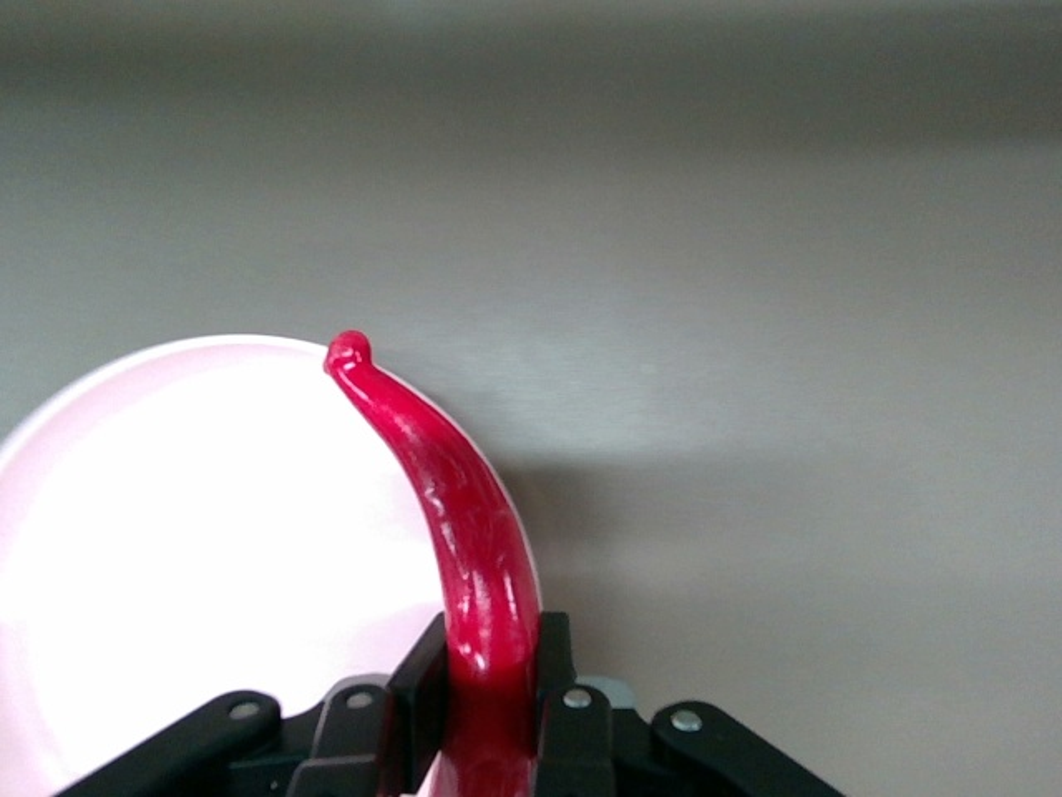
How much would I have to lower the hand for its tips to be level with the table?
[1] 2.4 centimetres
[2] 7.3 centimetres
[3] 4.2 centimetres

[2] 7.3 centimetres

